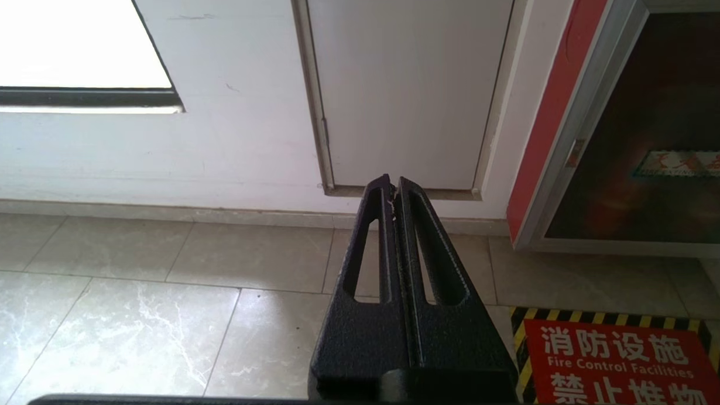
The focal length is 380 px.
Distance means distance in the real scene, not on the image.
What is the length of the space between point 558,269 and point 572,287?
0.246 feet

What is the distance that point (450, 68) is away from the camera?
1046 millimetres

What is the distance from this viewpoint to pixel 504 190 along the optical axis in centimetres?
130.3

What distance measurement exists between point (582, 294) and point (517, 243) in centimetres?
31.2

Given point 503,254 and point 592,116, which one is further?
point 503,254

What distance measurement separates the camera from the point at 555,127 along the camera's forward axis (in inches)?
36.90

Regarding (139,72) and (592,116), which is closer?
(592,116)

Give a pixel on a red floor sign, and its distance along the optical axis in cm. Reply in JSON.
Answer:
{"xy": [617, 366], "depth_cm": 112.5}

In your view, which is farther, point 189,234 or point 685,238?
point 189,234

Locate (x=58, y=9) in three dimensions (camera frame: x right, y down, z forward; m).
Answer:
(-0.854, -0.545, 1.073)

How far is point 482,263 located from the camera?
1386 mm

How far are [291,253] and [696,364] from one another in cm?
132.9

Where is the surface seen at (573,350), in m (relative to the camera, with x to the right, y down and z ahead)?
(0.654, 0.452, 1.163)

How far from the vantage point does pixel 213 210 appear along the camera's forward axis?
1.534 meters

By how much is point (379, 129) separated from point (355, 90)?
0.153 m

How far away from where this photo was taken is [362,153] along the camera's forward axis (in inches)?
51.02

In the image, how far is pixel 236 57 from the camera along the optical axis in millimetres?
1041

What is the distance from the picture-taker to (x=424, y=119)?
117.3cm
